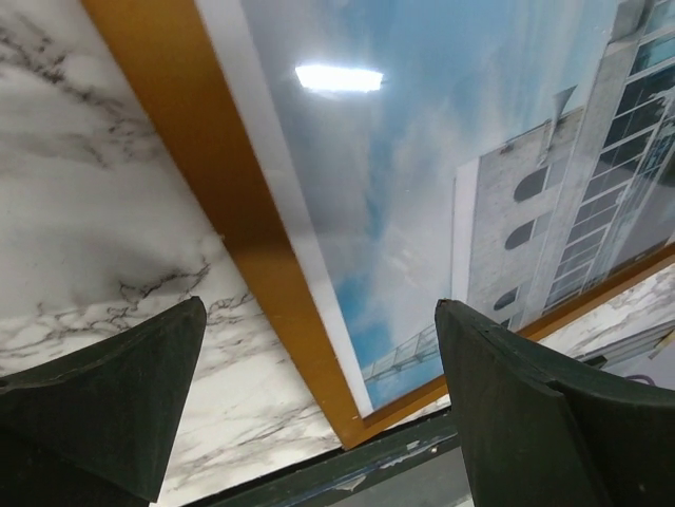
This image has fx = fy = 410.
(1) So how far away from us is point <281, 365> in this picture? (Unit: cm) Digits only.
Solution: 22.2
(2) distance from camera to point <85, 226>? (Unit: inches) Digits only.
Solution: 4.8
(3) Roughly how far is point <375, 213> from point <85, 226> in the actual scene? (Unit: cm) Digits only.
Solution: 10.2
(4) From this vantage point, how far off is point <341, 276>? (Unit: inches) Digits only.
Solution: 7.3
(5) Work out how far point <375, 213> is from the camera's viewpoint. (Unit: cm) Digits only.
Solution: 16.8
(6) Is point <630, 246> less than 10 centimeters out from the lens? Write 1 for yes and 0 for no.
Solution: 0
